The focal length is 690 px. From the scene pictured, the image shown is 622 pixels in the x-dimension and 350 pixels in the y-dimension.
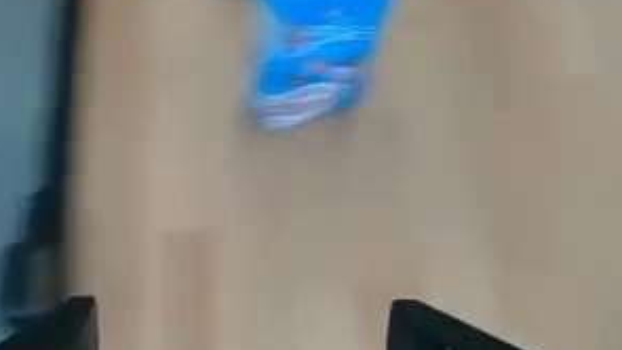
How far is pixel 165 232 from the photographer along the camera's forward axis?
46.4cm

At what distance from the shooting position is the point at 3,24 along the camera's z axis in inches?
61.46

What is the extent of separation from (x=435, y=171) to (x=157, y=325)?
22.7cm

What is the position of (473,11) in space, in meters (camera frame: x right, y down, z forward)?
(0.128, -0.132, 0.598)

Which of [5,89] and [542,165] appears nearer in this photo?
[542,165]

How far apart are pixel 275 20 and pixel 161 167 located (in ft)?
0.46

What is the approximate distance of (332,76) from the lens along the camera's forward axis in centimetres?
48.6

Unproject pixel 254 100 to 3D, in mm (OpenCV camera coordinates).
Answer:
(-45, -57, 526)

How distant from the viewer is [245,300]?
1.468 ft

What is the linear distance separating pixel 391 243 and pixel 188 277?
5.51 inches

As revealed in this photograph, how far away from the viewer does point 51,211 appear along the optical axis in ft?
1.51

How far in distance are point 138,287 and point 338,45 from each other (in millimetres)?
206

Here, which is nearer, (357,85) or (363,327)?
(363,327)

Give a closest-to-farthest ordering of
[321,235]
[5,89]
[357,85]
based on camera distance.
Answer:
[321,235]
[357,85]
[5,89]

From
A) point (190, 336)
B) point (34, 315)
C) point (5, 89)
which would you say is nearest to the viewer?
point (34, 315)

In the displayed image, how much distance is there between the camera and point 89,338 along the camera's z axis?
0.294ft

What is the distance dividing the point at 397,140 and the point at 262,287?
0.15 m

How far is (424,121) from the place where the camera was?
0.54 m

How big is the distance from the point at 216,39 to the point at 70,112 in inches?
5.17

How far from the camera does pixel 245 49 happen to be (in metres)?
0.55

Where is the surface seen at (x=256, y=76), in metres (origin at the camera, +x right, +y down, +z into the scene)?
(-0.039, -0.067, 0.475)

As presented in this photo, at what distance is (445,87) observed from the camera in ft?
1.82

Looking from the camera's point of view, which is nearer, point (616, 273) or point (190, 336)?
point (190, 336)
